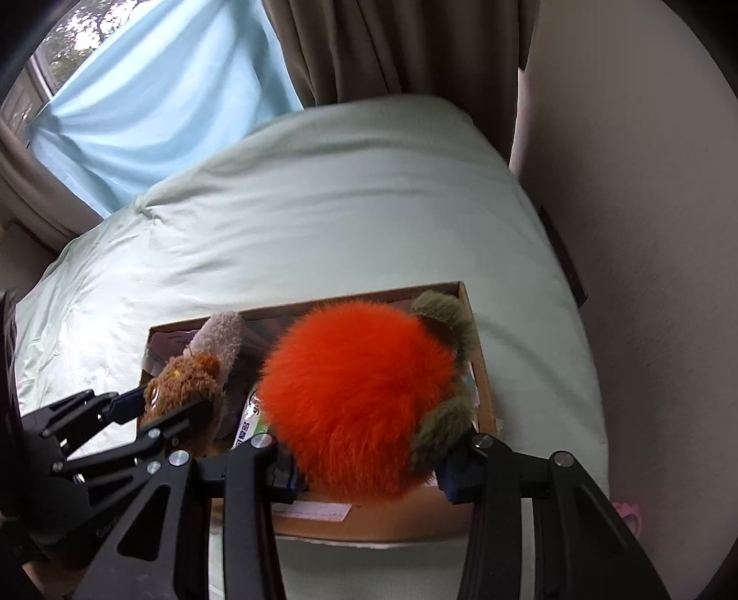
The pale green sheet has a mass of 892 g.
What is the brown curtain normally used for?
It is normally used to cover a window in order to block light and provide privacy.
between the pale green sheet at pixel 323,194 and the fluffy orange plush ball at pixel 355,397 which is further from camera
pale green sheet
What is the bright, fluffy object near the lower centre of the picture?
It is an orange plush object with green fuzzy parts on its right side.
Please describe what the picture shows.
The picture shows black gripper jaws in front of an open cardboard box containing a fluffy orange plush object, a brown plush toy and other items, resting on a pale green sheet near curtains and a window.
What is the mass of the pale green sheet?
The mass of the pale green sheet is 892 g.
